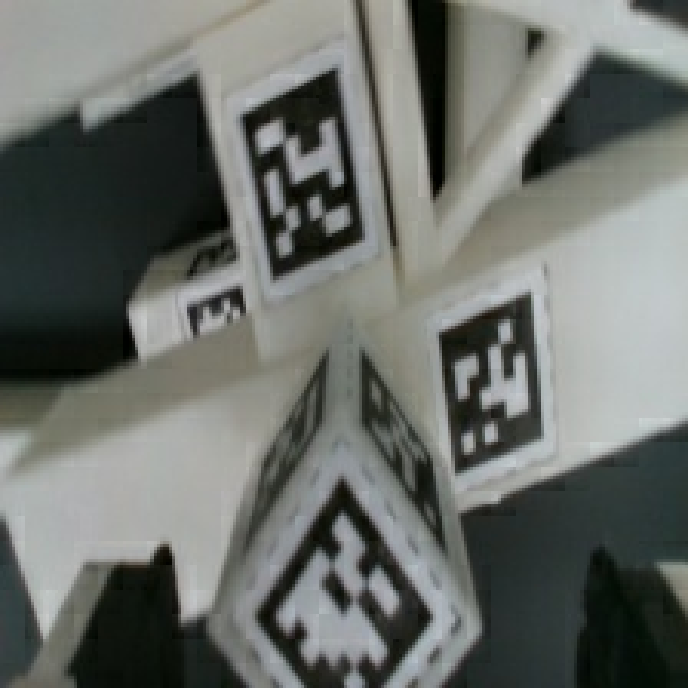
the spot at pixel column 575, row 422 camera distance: 0.11 meters
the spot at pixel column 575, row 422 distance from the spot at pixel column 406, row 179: 0.05 meters
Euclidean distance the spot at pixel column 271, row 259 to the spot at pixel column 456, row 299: 0.04 meters
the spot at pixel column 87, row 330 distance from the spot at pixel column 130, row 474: 0.12 meters
